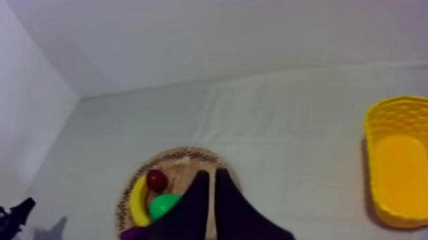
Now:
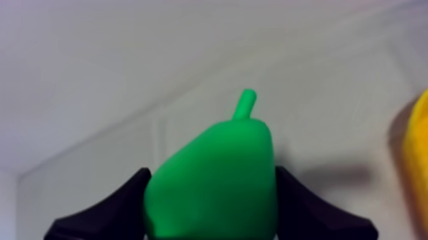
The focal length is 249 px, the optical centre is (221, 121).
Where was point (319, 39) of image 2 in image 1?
[343, 64]
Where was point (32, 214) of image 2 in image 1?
[86, 125]
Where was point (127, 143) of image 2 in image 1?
[189, 93]
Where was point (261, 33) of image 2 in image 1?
[304, 47]
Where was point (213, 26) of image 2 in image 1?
[274, 32]
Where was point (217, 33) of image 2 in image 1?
[275, 37]
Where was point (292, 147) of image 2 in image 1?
[299, 120]
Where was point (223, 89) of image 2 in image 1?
[268, 77]
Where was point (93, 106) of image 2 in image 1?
[176, 60]
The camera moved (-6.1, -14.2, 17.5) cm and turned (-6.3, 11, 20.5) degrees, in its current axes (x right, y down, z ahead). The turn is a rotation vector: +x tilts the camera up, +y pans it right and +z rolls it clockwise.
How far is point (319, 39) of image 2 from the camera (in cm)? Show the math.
In image 1: (343, 64)
Lens distortion: too large to triangulate
Depth by eye ≈ 42.8 cm
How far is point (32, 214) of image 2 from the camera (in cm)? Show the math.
In image 1: (86, 125)
Lens distortion: too large to triangulate
Depth by eye ≈ 53.7 cm
